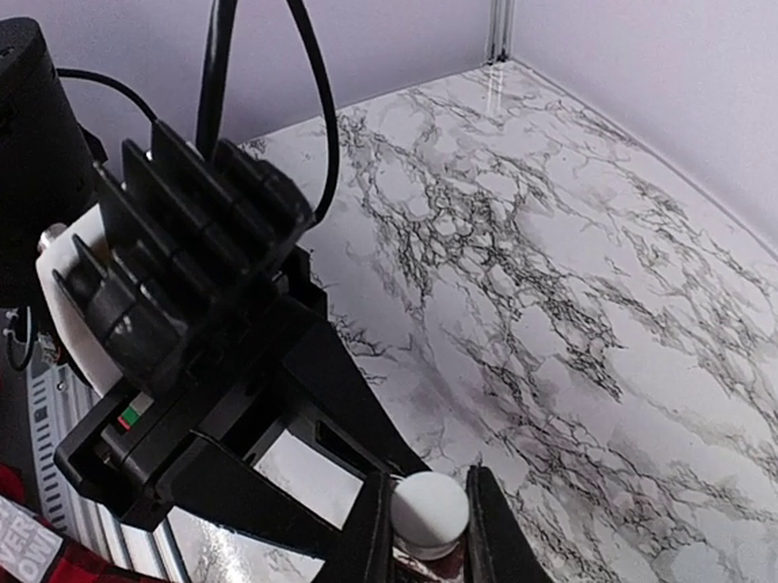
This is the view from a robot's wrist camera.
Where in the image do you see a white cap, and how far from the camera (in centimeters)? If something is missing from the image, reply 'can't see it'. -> (431, 507), 7.8 cm
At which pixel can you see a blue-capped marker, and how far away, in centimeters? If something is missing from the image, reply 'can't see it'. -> can't see it
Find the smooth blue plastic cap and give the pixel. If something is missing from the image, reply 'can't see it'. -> can't see it
